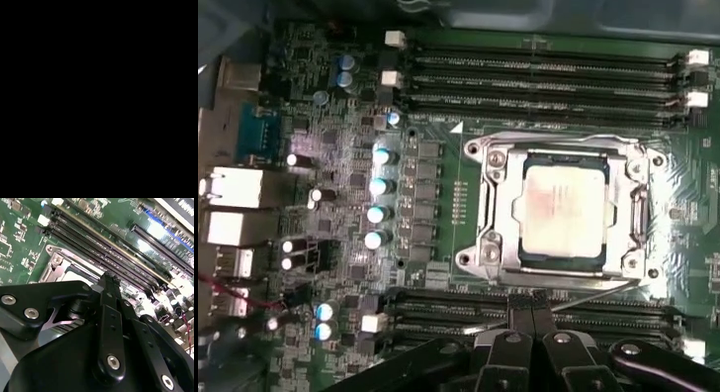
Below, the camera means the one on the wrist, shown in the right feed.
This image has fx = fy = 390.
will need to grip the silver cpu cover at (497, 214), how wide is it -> 83 mm.
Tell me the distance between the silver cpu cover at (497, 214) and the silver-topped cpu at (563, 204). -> 32 mm.
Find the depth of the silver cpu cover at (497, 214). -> 192 mm.
